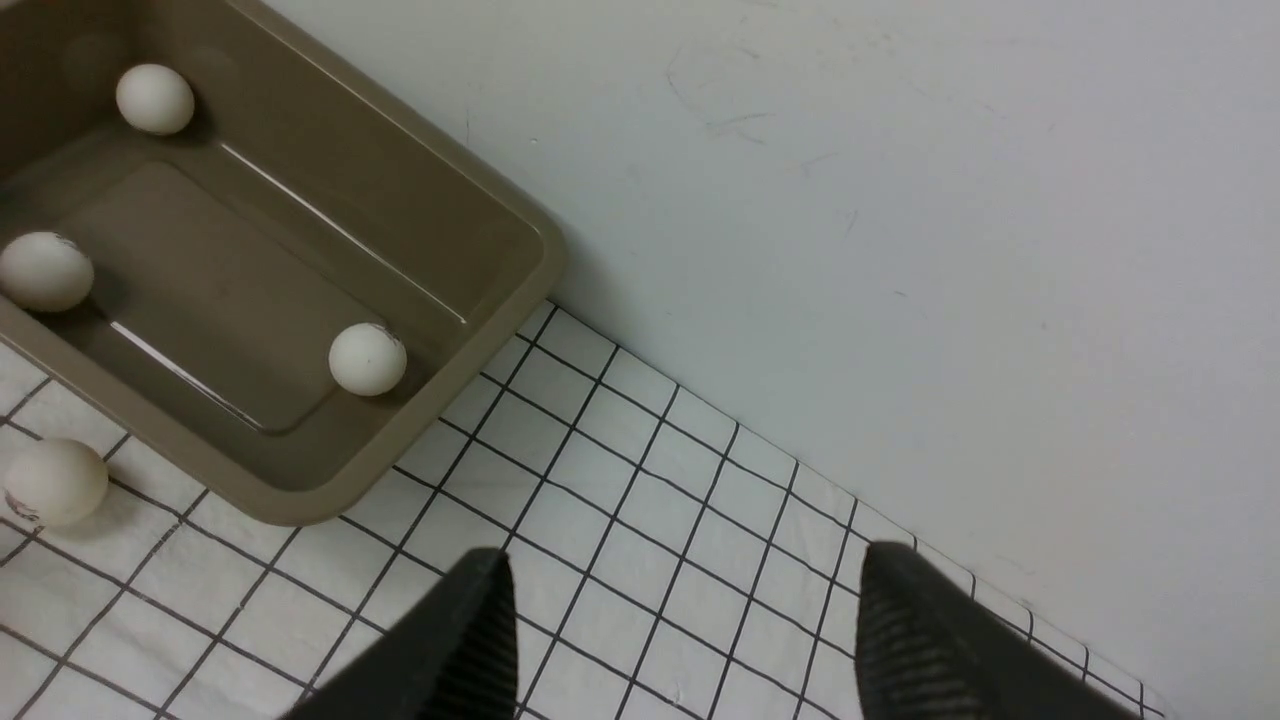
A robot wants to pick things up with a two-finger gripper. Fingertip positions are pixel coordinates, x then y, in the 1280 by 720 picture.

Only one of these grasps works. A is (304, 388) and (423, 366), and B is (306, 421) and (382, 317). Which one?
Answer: B

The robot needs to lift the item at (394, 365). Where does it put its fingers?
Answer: [[323, 428], [406, 332]]

